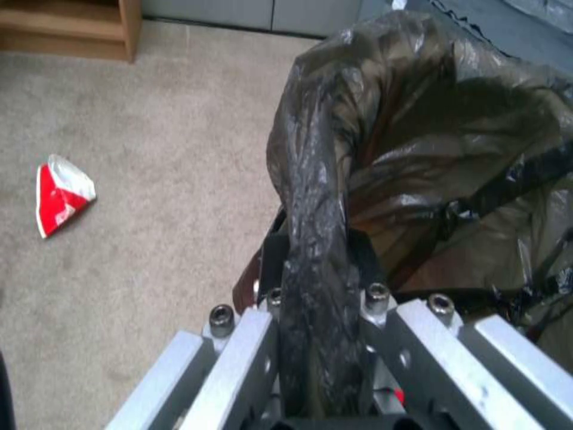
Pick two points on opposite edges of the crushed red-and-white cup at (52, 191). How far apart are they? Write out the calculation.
True size ~ 12.4 cm
Edge pixels: (37, 173), (72, 215)
Size in the image = sqrt((72 - 37)**2 + (215 - 173)**2) = 55 px
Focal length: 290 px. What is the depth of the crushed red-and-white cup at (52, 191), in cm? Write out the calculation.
Depth = focal length * true size / size in the image = 290 * 12.4 / 55 = 65.4 cm
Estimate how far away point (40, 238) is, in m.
0.622
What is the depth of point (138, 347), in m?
0.524
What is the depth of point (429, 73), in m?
0.158
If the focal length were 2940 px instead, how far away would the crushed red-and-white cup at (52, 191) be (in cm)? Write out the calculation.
Depth = focal length * true size / size in the image = 2940 * 12.4 / 55 = 662.8 cm
